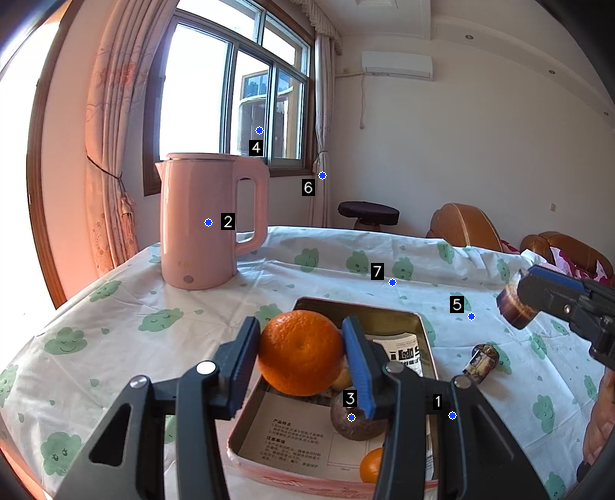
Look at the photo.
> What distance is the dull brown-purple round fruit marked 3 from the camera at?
13.8 cm
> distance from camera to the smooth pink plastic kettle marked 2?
33.3 cm
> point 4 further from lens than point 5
yes
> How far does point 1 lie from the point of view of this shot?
5.0 cm
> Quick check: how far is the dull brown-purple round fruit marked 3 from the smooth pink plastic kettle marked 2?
31.3 cm
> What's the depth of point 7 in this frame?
40.3 cm
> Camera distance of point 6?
225.0 cm
